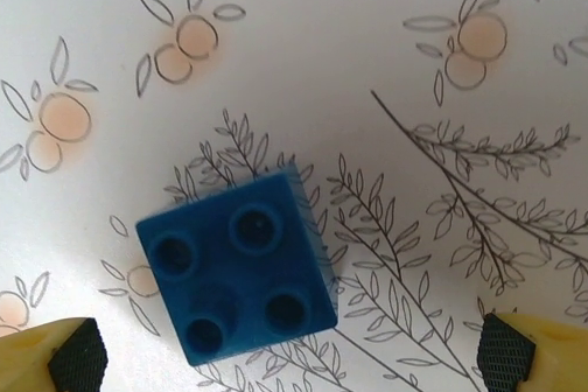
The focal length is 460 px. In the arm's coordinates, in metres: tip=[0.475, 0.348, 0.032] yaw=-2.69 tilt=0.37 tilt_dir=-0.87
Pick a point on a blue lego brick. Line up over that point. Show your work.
Blue lego brick: at (240, 266)
Spot straight below the gripper: (292, 337)
Gap right in the image ≈ -0.009 m
Gap up in the image ≈ 0.016 m
Image right, in the arm's axes = (cos(yaw), sin(yaw)) = (cos(-2.69), sin(-2.69)) = (-0.900, -0.436)
Image up, in the arm's axes = (-sin(yaw), cos(yaw)) = (0.436, -0.900)
Move = gap right × image right + gap up × image up = -0.009 × (-0.900, -0.436) + 0.016 × (0.436, -0.900) = (0.015, -0.010) m
New position = tip + move = (0.475, 0.348) + (0.015, -0.010) = (0.490, 0.338) m
Distance to move = √(0.015² + (-0.010)²) = 0.018 m
Lined up before moving (within 0.02 m)? 0.018 < 0.02, so yes
